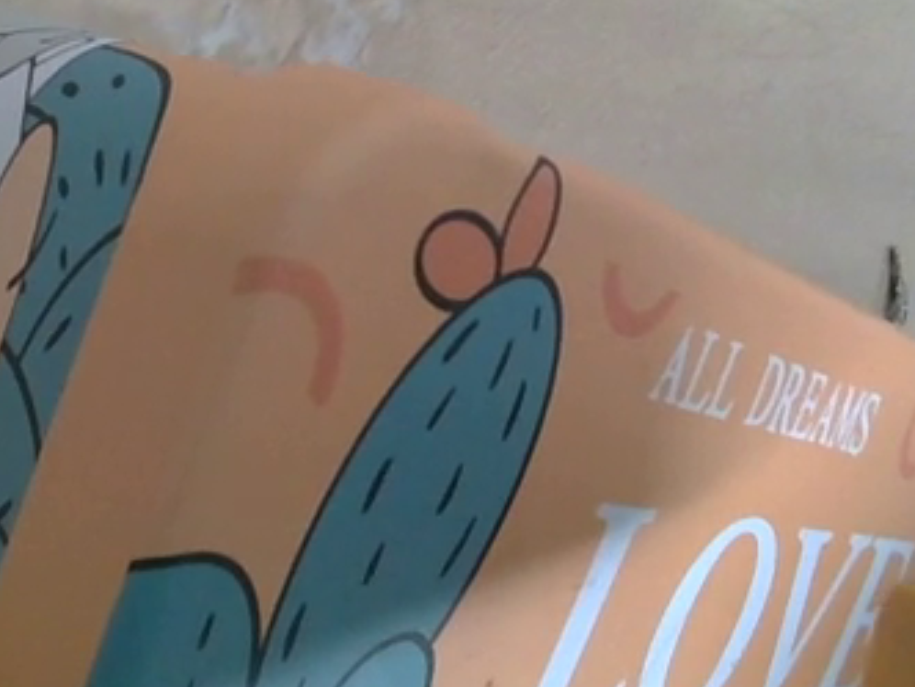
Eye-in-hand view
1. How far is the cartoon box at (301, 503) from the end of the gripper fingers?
3.0 centimeters
